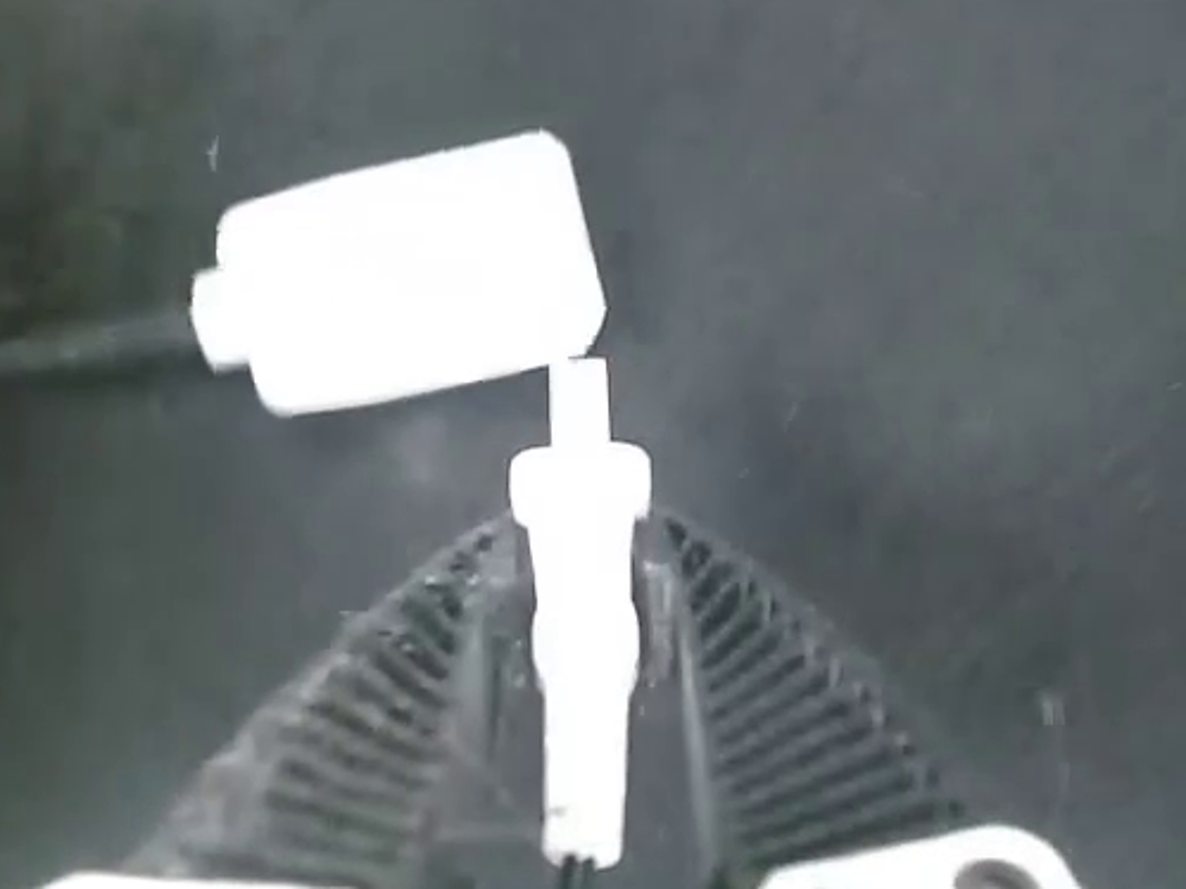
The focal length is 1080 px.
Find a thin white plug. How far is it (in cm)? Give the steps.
Location: (578, 647)
Edge pixels: (579, 360), (579, 859)
Size in the image = 859 - 360 = 499 px
Real size ~ 5.5 cm
Distance from the camera = focal length * real size / size in the image = 1080 * 5.5 / 499 = 11.9 cm
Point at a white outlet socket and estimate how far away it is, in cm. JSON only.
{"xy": [405, 281], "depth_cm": 14.6}
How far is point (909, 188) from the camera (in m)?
0.17
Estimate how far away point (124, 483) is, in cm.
16.8
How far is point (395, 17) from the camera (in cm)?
15.7
